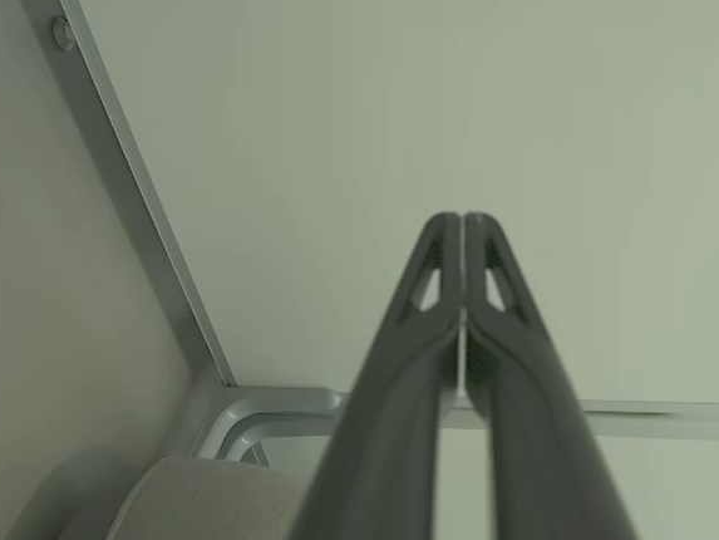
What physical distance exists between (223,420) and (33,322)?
0.36m

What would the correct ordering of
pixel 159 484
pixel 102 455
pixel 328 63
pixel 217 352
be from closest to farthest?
pixel 328 63 → pixel 159 484 → pixel 102 455 → pixel 217 352

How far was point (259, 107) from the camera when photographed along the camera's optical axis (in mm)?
661

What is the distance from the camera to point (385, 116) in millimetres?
635

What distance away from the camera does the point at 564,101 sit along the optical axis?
0.58m

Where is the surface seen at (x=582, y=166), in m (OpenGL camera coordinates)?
(0.240, 0.110, -0.620)

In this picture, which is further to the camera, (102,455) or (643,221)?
(102,455)

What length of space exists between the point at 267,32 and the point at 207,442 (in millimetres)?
625

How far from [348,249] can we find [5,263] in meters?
0.36

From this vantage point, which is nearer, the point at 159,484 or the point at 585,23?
the point at 585,23

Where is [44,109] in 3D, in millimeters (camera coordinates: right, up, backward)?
(-348, 180, -708)

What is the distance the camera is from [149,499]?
69.8 centimetres

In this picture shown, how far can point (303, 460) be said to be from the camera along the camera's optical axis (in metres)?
1.08

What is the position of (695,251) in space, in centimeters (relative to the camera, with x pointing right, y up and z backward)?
(38.8, 1.9, -66.0)

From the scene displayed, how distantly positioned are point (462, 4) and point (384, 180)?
0.723ft

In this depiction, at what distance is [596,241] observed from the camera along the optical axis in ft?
2.24

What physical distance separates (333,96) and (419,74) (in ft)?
0.32

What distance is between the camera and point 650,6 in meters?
0.49

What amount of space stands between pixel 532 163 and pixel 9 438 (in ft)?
2.03

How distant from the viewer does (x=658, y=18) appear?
49.8cm

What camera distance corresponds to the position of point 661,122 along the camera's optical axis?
1.850ft

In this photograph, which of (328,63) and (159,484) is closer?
(328,63)

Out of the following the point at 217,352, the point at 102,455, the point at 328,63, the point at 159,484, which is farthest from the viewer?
the point at 217,352
